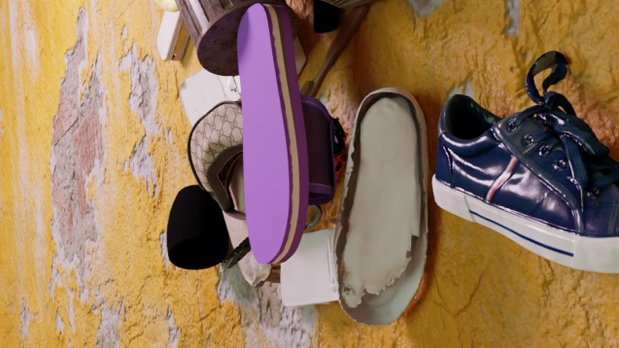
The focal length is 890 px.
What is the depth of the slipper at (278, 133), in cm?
92.8
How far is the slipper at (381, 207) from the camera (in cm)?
89.3
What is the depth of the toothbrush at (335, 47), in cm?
103.2
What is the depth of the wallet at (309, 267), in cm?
102.2
